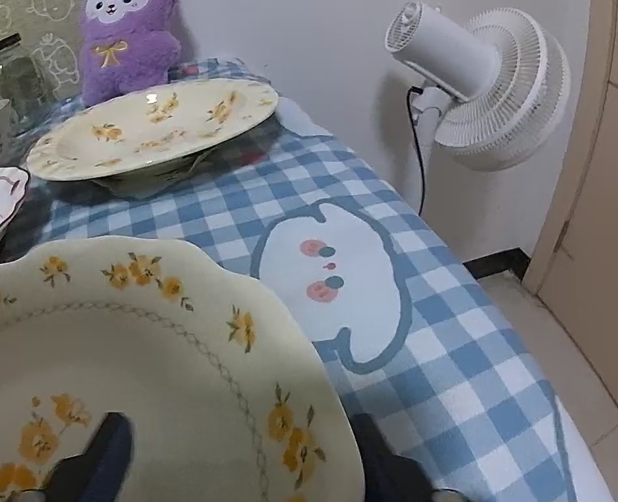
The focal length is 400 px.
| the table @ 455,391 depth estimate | 13.9 cm |
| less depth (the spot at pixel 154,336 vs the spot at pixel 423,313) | The spot at pixel 154,336 |
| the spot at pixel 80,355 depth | 13.5 cm |
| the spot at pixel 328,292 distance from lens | 17.8 cm |
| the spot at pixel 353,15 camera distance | 59.9 cm |
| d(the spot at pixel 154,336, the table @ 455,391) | 11.5 cm |
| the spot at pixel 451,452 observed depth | 12.0 cm |
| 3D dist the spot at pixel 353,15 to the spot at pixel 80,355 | 66.5 cm |
